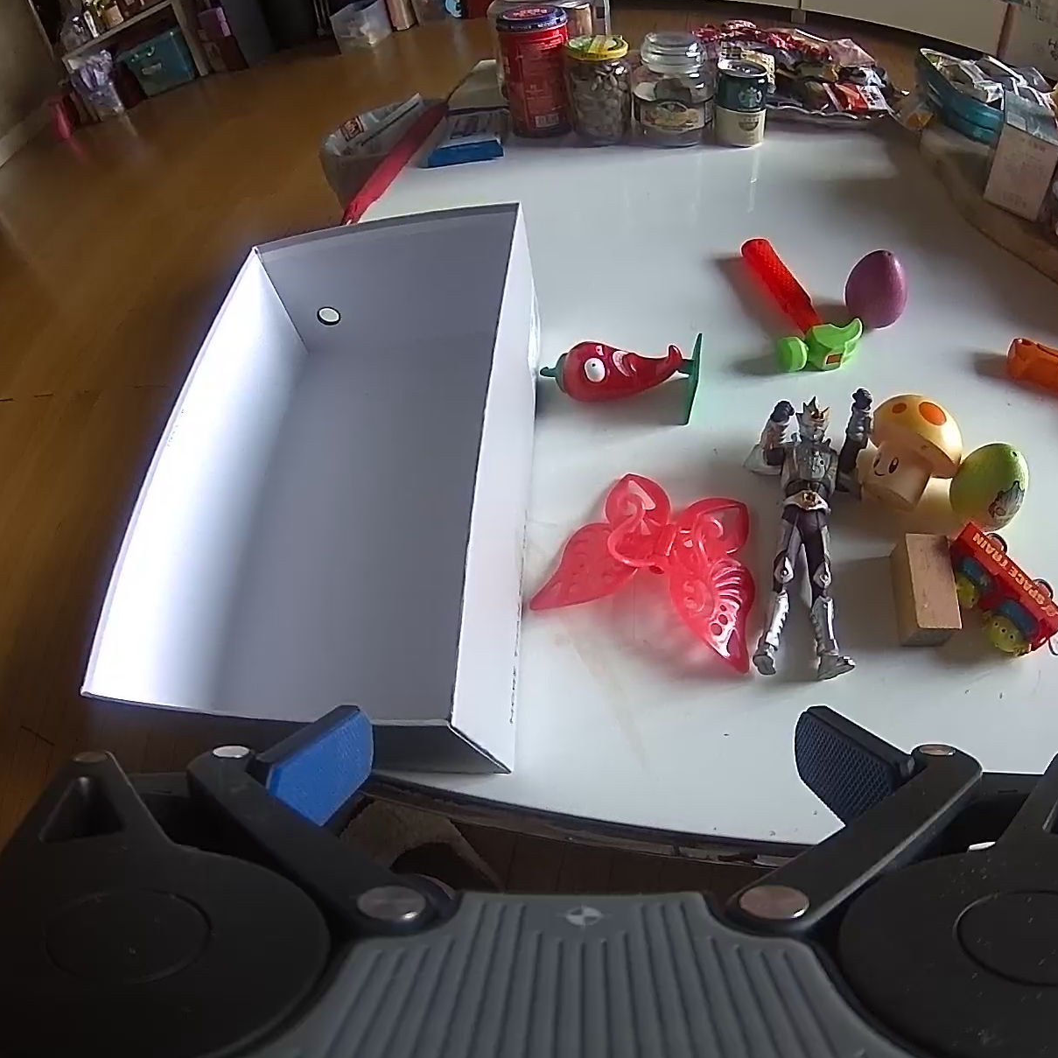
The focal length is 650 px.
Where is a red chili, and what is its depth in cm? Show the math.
Position in the image: (616, 369)
Endpoints: (556, 370), (671, 377)
Apparent span = sqrt((671 - 556)^2 + (377 - 370)^2) = 115 px
Physical span: about 7.6 cm
Depth = focal length * physical span / apparent span = 650 * 7.6 / 115 = 43.0 cm
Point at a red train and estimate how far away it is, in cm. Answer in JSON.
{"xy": [1004, 586], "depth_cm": 32.2}
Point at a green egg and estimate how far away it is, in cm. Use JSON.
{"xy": [989, 486], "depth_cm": 33.3}
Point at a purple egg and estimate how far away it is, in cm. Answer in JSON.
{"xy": [873, 287], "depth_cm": 41.9}
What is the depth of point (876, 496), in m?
0.380
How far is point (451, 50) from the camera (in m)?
1.547
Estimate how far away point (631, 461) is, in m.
0.417
